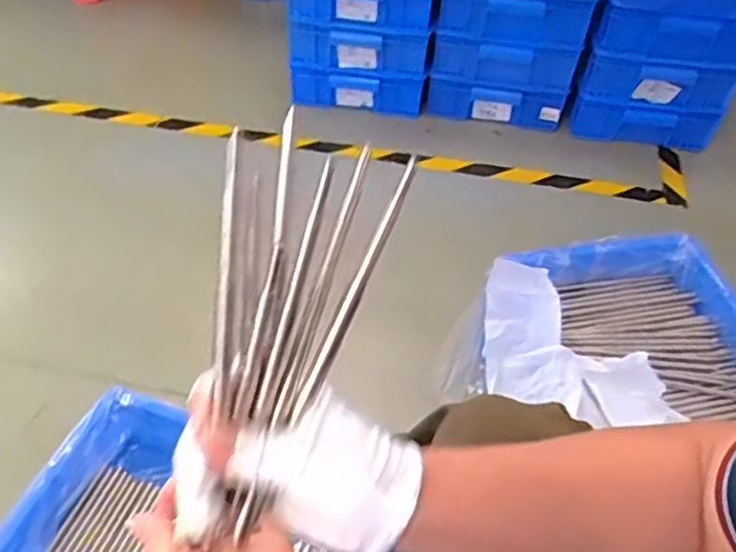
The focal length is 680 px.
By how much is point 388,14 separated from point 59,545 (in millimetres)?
1019

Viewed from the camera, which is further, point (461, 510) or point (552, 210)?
point (552, 210)

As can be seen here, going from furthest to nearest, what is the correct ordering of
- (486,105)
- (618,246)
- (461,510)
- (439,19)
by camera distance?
(486,105) > (439,19) > (618,246) > (461,510)

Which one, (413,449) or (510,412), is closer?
(413,449)

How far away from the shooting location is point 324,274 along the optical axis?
343 mm

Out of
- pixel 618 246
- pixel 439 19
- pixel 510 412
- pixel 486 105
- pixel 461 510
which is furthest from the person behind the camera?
pixel 486 105

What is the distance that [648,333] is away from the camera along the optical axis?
3.077 feet

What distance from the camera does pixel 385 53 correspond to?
1.346 metres

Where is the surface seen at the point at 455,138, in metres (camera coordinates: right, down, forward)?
(0.185, -0.289, 1.416)

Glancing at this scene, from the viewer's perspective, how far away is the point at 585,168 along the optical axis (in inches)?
56.99

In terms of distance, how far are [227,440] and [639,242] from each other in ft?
2.619

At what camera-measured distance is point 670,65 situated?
1321 millimetres

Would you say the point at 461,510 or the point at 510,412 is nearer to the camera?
the point at 461,510

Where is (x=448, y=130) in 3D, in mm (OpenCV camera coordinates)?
(171, -309, 1428)

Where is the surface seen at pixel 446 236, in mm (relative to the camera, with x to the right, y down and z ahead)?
(183, -92, 1582)

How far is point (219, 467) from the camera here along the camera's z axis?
1.089 ft

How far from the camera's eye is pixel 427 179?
140.9 centimetres

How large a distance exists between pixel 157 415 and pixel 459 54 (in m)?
0.891

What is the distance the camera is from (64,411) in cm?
101.3

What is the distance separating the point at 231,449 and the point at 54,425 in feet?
2.564

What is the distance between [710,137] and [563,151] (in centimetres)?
29.3

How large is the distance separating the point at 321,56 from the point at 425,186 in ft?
1.120

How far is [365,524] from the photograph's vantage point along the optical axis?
349 millimetres
